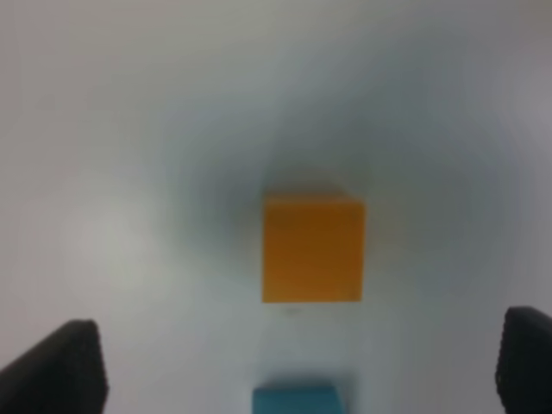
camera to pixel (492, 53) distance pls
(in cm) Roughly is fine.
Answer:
24
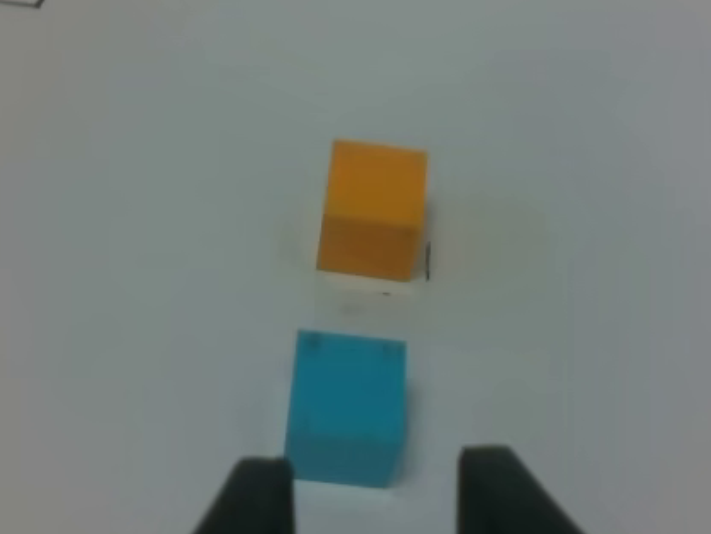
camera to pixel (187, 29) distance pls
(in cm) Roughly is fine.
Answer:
52
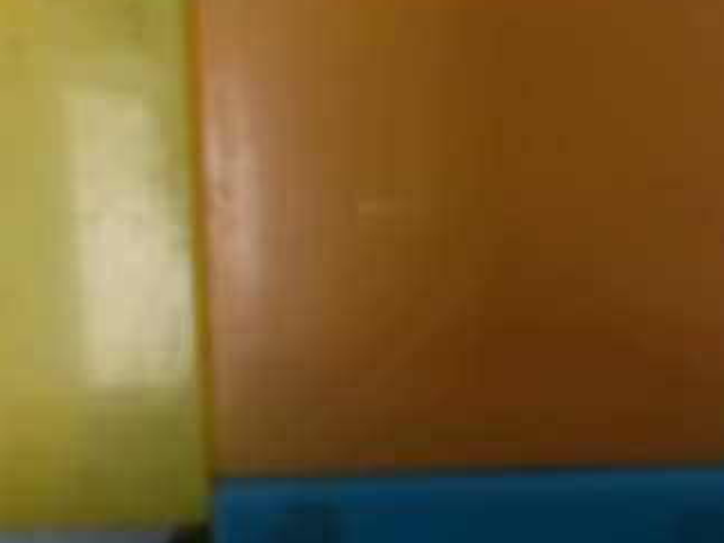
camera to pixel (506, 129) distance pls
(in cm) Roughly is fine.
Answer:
8
